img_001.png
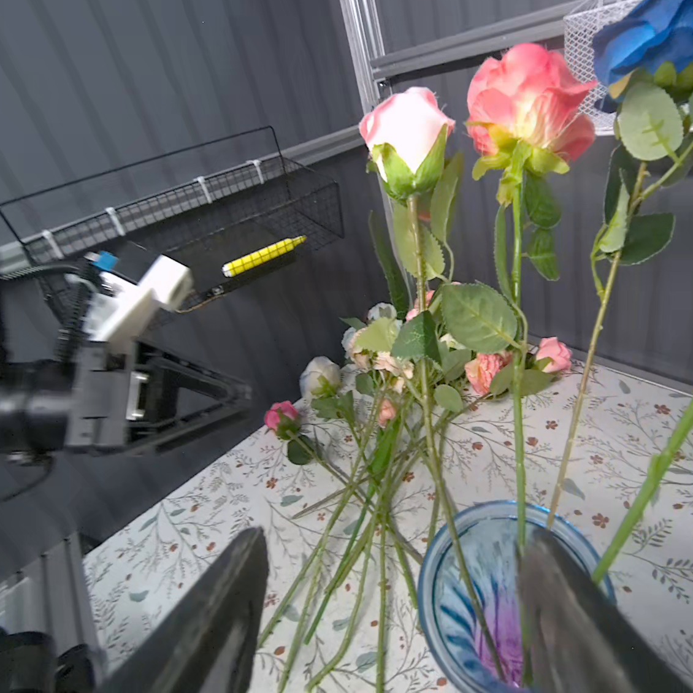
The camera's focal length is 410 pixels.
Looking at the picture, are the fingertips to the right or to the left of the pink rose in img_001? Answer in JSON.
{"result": "left"}
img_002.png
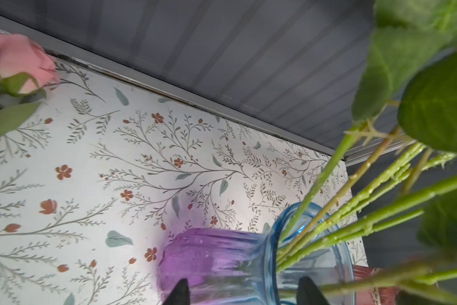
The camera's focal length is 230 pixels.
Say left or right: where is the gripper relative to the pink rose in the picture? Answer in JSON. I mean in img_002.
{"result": "right"}
